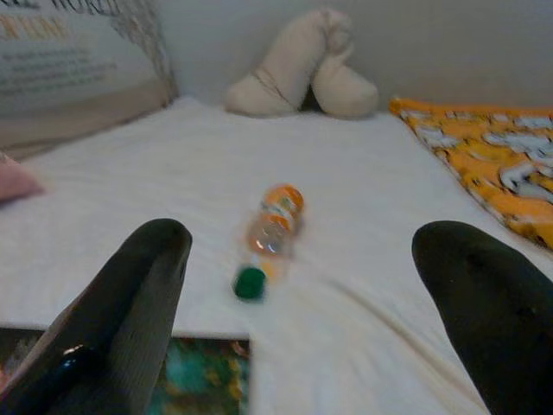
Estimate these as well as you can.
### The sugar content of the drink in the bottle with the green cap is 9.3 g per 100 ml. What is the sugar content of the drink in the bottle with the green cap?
The sugar content of the drink is 9.3 g per 100 ml.

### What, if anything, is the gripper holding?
Nothing

### What's the as-the-crow-flies distance from the bottle located at (273, 223) to the spot at pixel (66, 321) (millimeters)? Just the number.
350

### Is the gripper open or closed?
The gripper is open.

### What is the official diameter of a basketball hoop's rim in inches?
18 inches

### How far into the scene is the bottle located at (273, 223), counting from the camera (millimeters)? Just the number.
410

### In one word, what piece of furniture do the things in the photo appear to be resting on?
Bed

